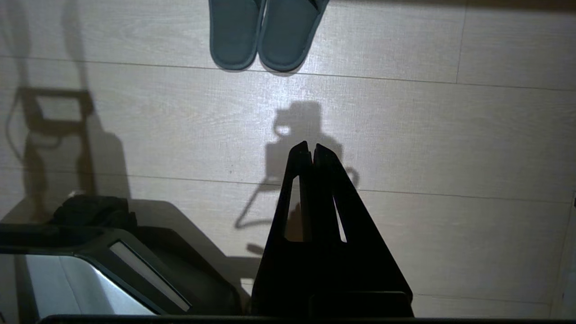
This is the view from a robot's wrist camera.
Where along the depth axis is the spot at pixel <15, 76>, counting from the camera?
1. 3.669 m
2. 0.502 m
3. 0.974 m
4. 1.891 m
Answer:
2.
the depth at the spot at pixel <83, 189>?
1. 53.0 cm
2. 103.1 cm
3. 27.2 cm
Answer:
1.
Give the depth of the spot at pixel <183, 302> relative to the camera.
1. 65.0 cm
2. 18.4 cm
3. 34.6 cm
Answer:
3.
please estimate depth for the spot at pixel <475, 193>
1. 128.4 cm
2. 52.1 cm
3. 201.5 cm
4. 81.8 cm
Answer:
2.
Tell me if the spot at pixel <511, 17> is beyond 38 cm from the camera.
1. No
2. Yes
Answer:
2.
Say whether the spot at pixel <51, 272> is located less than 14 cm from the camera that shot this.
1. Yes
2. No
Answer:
2.
